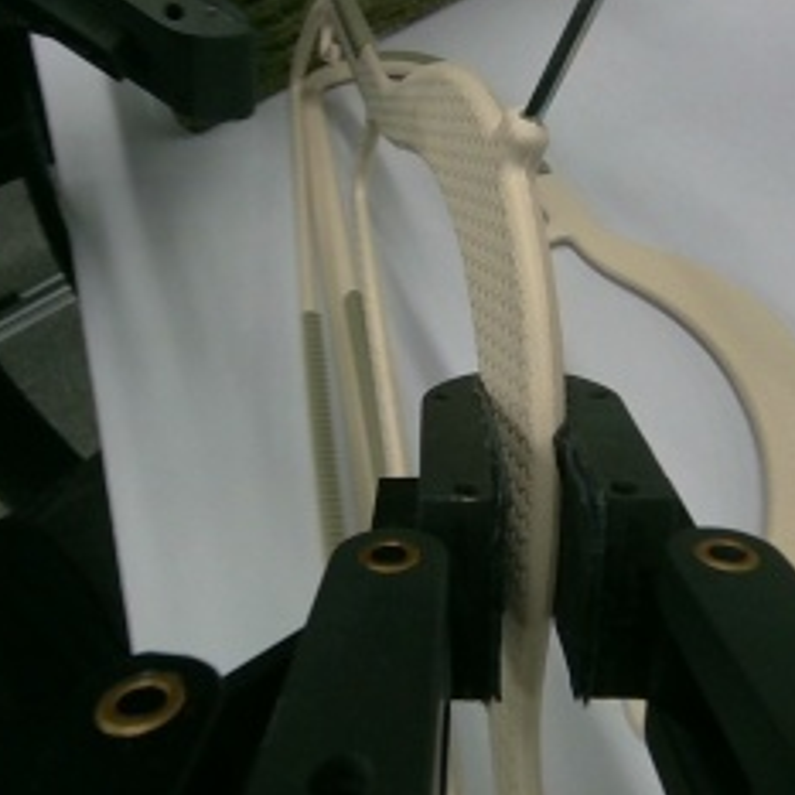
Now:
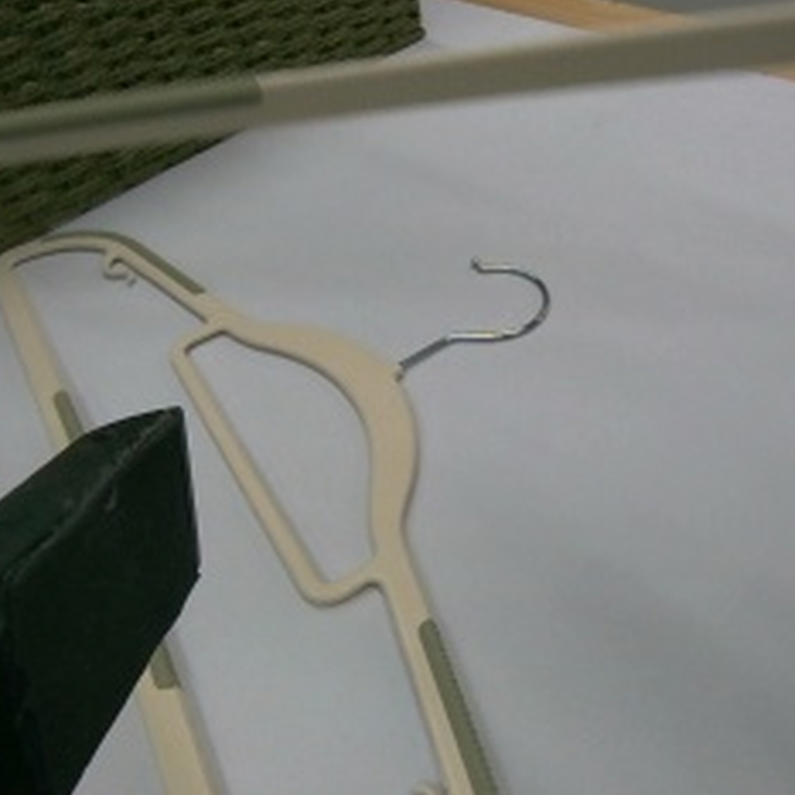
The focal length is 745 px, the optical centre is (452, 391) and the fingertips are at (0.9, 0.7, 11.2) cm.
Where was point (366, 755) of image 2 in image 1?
out of view
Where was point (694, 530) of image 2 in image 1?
out of view
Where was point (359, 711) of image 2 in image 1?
out of view
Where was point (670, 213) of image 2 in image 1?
out of view
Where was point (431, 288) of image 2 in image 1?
out of view
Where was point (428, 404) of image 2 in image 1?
out of view
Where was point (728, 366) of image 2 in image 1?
out of view
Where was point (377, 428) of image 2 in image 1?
[780, 453]
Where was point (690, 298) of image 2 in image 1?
out of view
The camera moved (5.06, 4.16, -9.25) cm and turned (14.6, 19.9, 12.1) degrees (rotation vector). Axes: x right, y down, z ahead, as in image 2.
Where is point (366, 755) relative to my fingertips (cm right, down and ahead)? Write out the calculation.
Match in image 1: out of view, so can't triangulate
Depth by eye ≈ 20.0 cm
Right of the camera = (x − centre x) × depth ÷ focal length = (366 − 452) × 20.0 ÷ 745 = -2.3 cm
Down from the camera = (y − centre y) × depth ÷ focal length = (755 − 391) × 20.0 ÷ 745 = 9.8 cm
Offset = (right, down, depth) − fingertips = (-2.3, 9.8, 20.0) − (0.9, 0.7, 11.2) = (-3.2, 9.1, 8.8) cm
Is that point where the fingertips would close? no
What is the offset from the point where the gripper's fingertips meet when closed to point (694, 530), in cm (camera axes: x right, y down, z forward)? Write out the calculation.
Match in image 1: out of view, so can't triangulate
Depth by eye ≈ 23.4 cm
Right of the camera = (x − centre x) × depth ÷ focal length = (694 − 452) × 23.4 ÷ 745 = 7.6 cm
Down from the camera = (y − centre y) × depth ÷ focal length = (530 − 391) × 23.4 ÷ 745 = 4.4 cm
Offset = (right, down, depth) − fingertips = (7.6, 4.4, 23.4) − (0.9, 0.7, 11.2) = (6.7, 3.7, 12.2) cm
Is that point where the fingertips would close? no
